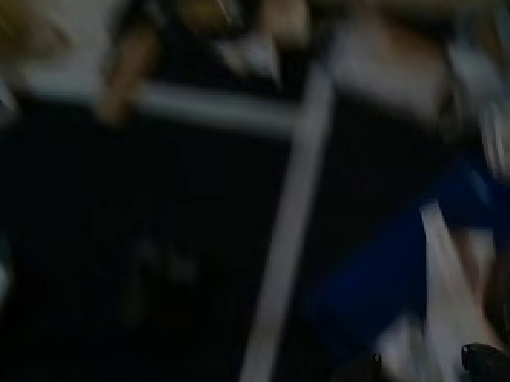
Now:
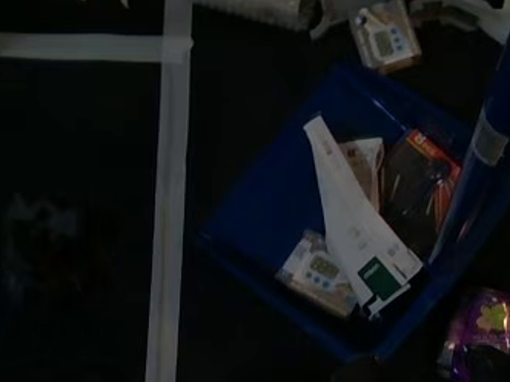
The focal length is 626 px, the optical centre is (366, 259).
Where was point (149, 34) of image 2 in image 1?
[288, 103]
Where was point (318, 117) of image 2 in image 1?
[435, 204]
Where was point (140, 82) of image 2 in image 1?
[271, 149]
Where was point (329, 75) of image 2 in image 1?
[451, 166]
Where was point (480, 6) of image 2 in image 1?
out of view
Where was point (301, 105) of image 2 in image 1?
[420, 190]
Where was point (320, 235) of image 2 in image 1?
[419, 320]
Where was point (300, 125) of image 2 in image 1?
[416, 208]
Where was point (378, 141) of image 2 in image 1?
[489, 238]
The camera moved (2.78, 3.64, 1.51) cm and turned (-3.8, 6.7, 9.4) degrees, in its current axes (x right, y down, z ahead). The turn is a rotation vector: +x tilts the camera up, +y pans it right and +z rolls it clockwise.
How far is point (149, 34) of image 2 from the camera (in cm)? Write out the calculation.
In image 1: (288, 103)
Lens distortion: small
With the camera's turn undone = (288, 103) rotated by (3.8, -6.7, -9.4) degrees = (181, 76)
Parallax in y = 76 − 34 = 42 px
Pixels from centre = 76 − 259 = -183 px
Depth = (focal length × move down − pixels from centre × move ahead) / parallax = (626 × 3.64 − (-183) × 1.51) / 42 = (2278.64 − (-276.33)) / 42 = 2554.97 / 42 = 60.8 cm
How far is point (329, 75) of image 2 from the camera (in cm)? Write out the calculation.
In image 1: (451, 166)
Lens distortion: small
With the camera's turn undone = (451, 166) rotated by (3.8, -6.7, -9.4) degrees = (358, 117)
Parallax in y = 117 − 75 = 42 px
Pixels from centre = 117 − 259 = -142 px
Depth = (focal length × move down − pixels from centre × move ahead) / parallax = (626 × 3.64 − (-142) × 1.51) / 42 = (2278.64 − (-214.42)) / 42 = 2493.06 / 42 = 59.4 cm
